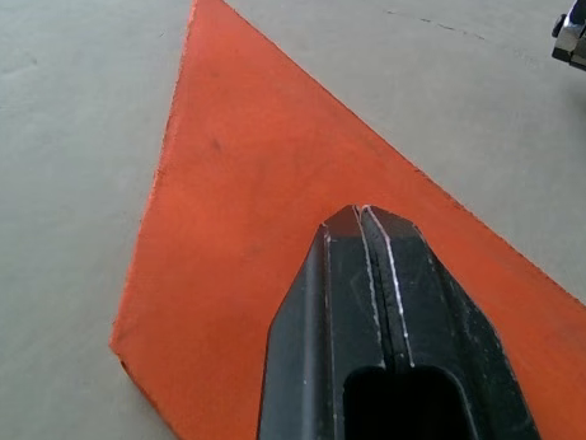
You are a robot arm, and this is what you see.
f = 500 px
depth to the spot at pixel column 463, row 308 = 6.7 centimeters
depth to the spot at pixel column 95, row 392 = 8.7 centimeters
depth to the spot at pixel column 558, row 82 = 13.2 centimeters
